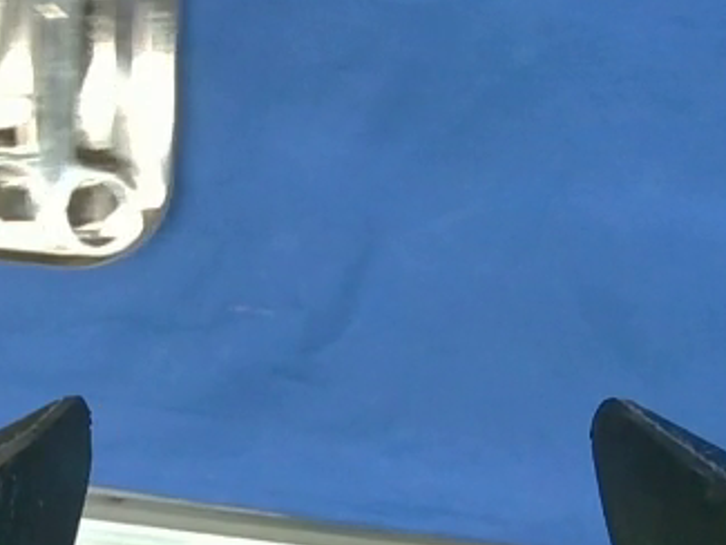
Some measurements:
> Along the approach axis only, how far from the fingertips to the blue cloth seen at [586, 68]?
0.139 meters along the approach axis.
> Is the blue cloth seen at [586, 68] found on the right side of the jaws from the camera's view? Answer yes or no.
Yes.
